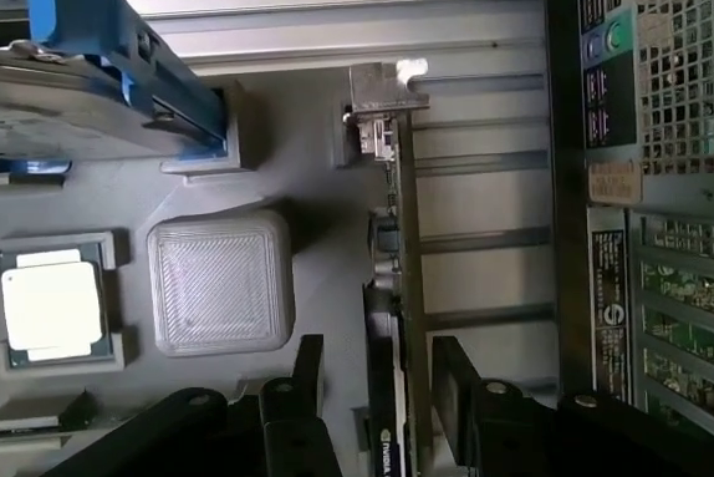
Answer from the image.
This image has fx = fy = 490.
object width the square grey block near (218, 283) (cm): 2.9
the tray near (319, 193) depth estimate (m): 0.243
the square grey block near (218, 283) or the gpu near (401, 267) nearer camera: square grey block
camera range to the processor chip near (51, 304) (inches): 8.8
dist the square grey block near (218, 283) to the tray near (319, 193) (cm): 14.5
